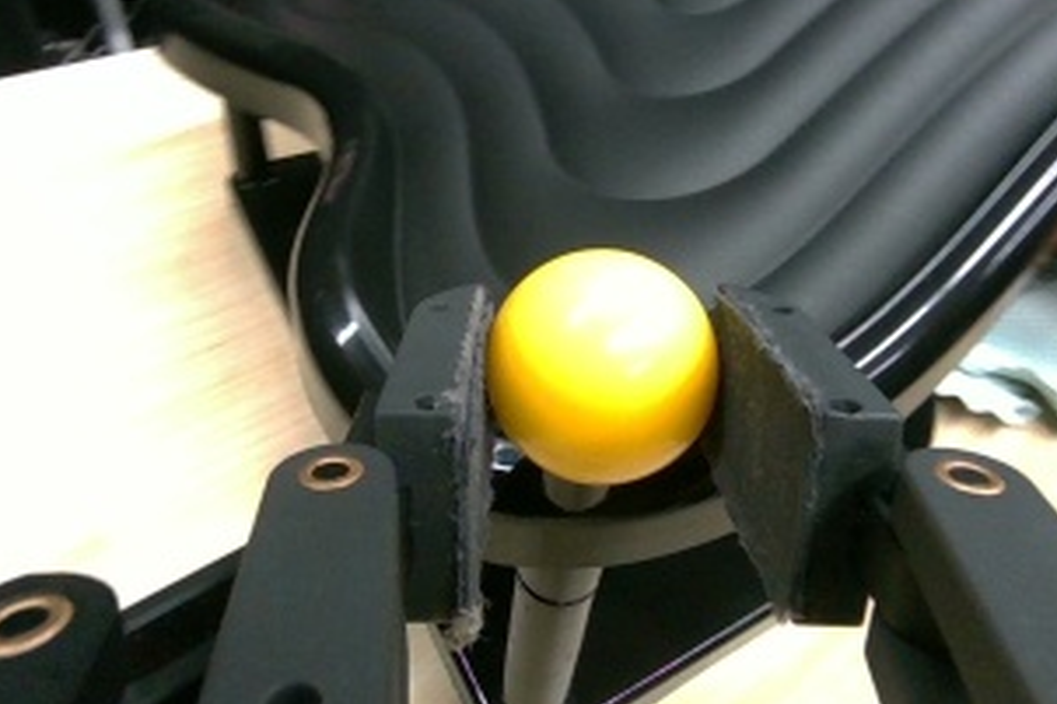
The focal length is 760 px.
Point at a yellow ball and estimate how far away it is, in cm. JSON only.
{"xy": [600, 337], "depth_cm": 9.2}
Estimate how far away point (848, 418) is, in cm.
7.2
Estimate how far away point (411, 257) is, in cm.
16.1
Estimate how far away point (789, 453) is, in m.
0.078
